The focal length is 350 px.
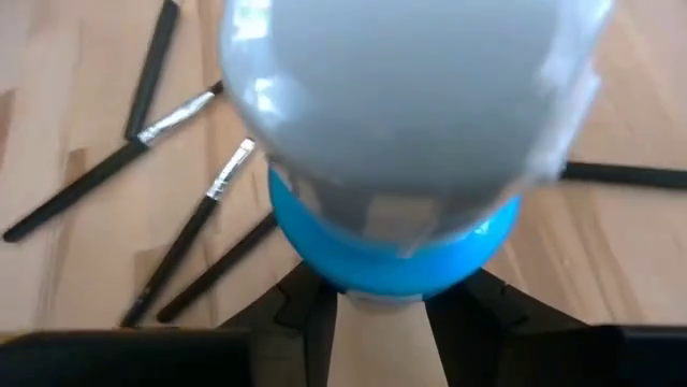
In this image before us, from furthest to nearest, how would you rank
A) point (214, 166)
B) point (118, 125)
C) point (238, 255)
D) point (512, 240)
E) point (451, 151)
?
point (118, 125) → point (214, 166) → point (238, 255) → point (512, 240) → point (451, 151)

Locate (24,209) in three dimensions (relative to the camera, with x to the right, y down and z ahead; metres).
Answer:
(-0.178, 0.008, 0.188)

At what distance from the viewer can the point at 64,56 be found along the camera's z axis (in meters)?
0.222

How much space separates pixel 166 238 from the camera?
16.0 centimetres

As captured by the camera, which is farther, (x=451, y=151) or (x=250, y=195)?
(x=250, y=195)

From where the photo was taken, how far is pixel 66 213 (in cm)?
17.9

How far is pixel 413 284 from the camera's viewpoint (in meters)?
0.062

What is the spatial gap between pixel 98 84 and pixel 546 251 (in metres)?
0.251

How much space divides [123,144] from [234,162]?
0.240 ft

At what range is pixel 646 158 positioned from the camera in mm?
124

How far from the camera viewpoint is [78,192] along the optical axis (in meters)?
0.175

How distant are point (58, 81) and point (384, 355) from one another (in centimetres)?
25.2

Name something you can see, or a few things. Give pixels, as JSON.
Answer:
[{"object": "white cap", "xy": [403, 97]}]

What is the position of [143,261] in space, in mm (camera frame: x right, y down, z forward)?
(-96, 31, 159)

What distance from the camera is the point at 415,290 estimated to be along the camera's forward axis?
62 mm

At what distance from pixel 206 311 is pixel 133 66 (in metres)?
0.154

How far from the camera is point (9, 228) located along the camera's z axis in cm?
18.5

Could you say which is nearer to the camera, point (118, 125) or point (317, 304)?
point (317, 304)
